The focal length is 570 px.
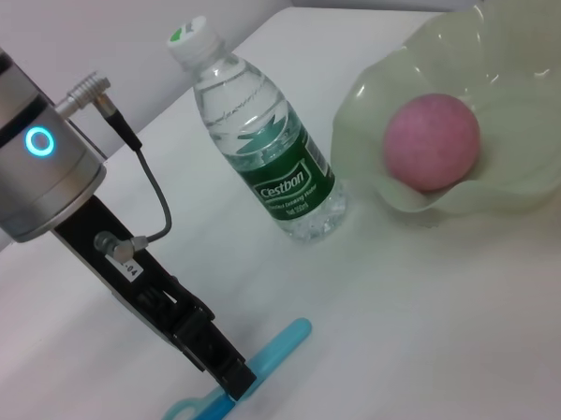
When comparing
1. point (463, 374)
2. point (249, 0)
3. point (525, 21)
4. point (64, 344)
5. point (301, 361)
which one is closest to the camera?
point (463, 374)

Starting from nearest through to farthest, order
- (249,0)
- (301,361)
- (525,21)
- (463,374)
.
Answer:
(463,374) < (301,361) < (525,21) < (249,0)

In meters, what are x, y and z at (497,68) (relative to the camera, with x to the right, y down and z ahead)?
(0.167, -0.109, 0.438)

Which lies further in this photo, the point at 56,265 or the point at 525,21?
the point at 56,265

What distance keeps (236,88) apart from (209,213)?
0.20 meters

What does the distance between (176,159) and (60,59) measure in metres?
0.22

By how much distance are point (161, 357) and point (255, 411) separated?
0.11 metres

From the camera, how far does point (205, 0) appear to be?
0.80m

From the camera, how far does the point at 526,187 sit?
0.36m

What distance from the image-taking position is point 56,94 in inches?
29.55

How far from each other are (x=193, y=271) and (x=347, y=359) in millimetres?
192

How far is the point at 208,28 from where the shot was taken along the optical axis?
13.81 inches

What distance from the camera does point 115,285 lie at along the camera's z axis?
286mm

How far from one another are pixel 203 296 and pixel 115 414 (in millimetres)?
106

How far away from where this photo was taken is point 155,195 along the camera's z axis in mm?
630

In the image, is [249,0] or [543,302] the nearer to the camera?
[543,302]

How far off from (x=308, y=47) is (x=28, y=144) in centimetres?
49.8

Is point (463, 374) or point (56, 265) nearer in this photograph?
point (463, 374)

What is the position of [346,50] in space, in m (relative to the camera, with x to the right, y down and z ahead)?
(0.075, -0.180, 0.636)

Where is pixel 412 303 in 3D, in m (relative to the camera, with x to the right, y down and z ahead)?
(0.081, 0.057, 0.346)

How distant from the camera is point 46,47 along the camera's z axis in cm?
72.4

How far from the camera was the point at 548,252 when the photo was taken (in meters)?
0.32

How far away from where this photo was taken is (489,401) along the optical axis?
0.924 feet
